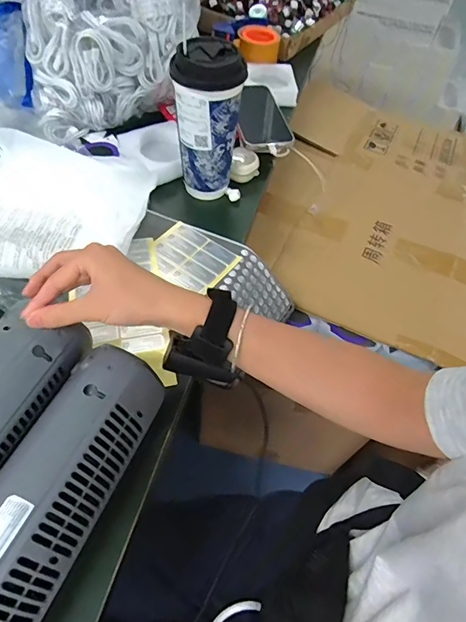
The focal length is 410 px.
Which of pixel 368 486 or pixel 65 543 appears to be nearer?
pixel 65 543

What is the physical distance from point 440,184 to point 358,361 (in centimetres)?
63.8

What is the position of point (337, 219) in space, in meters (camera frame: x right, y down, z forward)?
(0.184, -0.162, 0.723)

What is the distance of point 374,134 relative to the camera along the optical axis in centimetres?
89.4

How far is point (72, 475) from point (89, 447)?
2.2 centimetres

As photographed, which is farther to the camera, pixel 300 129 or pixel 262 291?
pixel 300 129

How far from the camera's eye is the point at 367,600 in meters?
0.342

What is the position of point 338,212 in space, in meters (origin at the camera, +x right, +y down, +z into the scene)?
(0.189, -0.174, 0.729)

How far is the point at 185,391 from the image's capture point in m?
0.421

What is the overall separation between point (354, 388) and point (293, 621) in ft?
0.728

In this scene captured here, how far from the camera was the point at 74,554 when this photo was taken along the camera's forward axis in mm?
304

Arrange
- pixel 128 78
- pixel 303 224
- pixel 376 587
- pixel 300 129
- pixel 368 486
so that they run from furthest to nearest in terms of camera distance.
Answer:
pixel 300 129 → pixel 303 224 → pixel 128 78 → pixel 368 486 → pixel 376 587

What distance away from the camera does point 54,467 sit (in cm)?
29.5

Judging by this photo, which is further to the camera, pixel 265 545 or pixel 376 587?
pixel 265 545

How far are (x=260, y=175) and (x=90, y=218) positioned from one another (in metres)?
0.262

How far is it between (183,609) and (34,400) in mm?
322

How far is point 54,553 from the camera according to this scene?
28.7cm

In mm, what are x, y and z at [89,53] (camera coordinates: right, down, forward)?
(-189, -340, 546)

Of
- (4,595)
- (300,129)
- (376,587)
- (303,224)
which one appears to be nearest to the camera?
(4,595)

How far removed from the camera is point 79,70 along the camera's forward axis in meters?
0.560

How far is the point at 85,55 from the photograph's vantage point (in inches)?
21.49

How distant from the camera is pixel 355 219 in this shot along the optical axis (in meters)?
0.733

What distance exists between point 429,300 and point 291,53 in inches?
23.00
